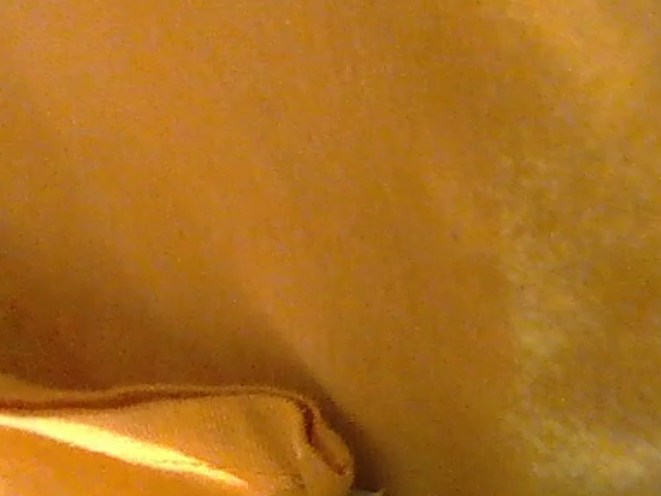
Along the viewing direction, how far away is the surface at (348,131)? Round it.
About 3 in
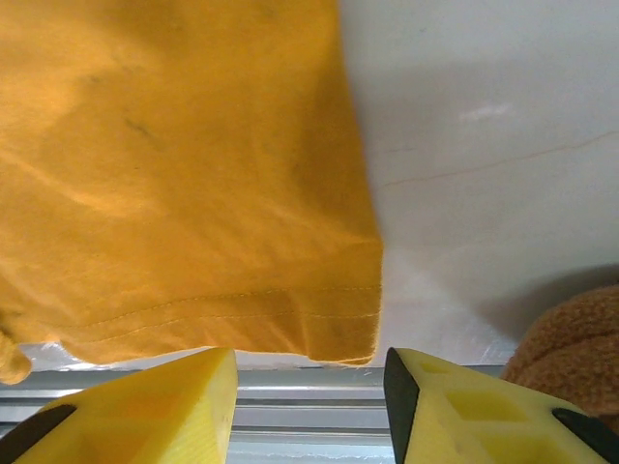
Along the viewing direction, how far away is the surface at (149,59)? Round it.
About 3 in
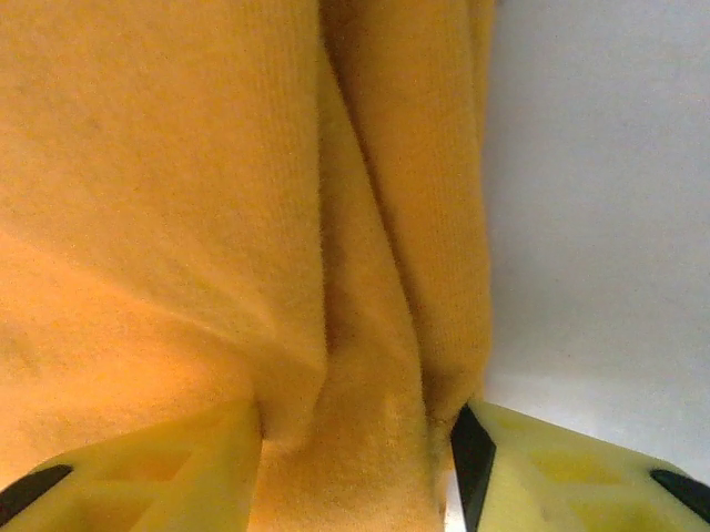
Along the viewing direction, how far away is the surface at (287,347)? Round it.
About 3 in
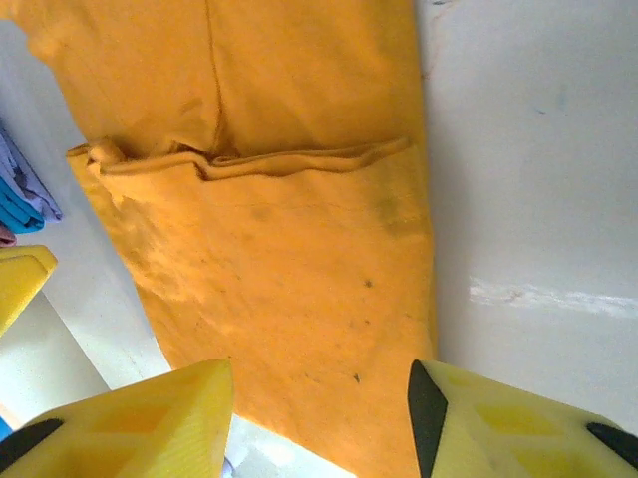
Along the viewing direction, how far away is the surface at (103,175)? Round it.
About 8 in
